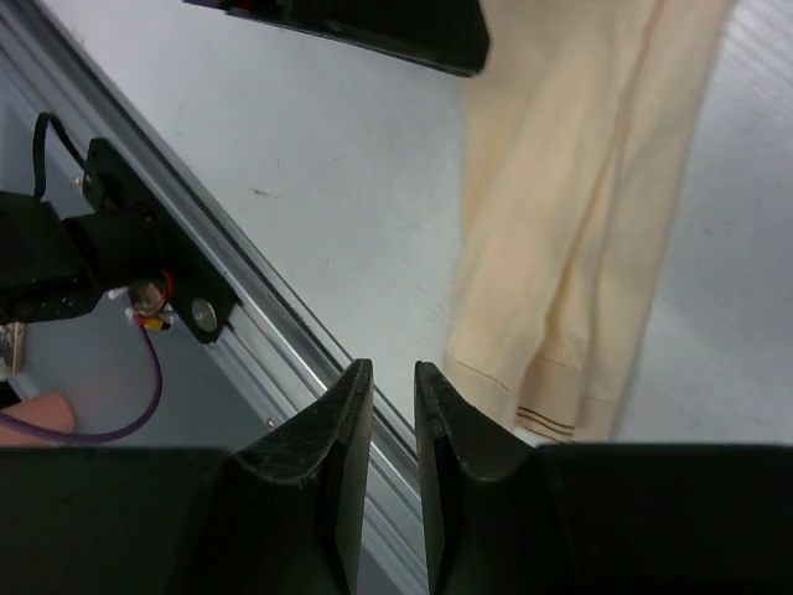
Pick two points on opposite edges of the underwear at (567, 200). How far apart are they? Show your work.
Real size ≈ 9.9 cm
Edges: (464, 172), (669, 229)
Size in pixels = √((669 - 464)² + (229 - 172)²) = 213 px
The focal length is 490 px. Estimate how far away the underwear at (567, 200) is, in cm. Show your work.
Depth = focal length × real size / size in pixels = 490 × 9.9 / 213 = 22.8 cm
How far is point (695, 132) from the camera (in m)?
0.19
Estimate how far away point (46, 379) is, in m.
0.72
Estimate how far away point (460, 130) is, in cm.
24.5
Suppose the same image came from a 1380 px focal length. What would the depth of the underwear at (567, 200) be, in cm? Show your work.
Depth = focal length × real size / size in pixels = 1380 × 9.9 / 213 = 64.1 cm
